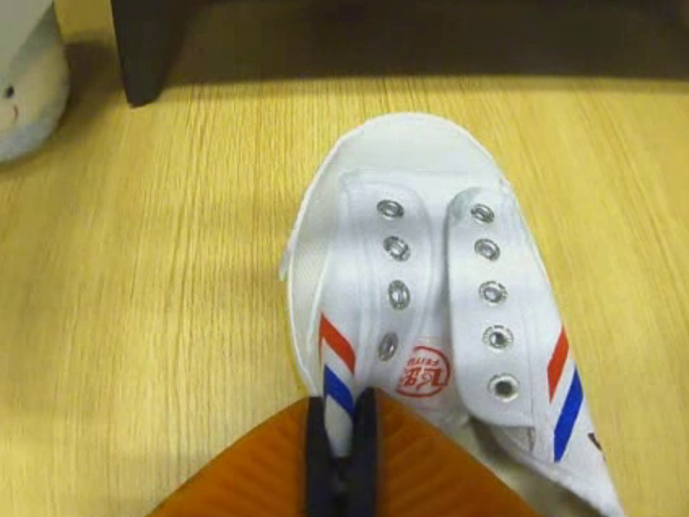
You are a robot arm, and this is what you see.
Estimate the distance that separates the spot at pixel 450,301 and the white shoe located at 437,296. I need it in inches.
0.2 in

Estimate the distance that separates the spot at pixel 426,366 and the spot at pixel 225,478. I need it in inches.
2.8 in

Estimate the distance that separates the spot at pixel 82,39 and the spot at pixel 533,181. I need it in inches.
13.5 in

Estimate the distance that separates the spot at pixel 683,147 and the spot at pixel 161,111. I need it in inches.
13.4 in

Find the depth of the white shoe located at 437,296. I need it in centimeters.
16.6 cm

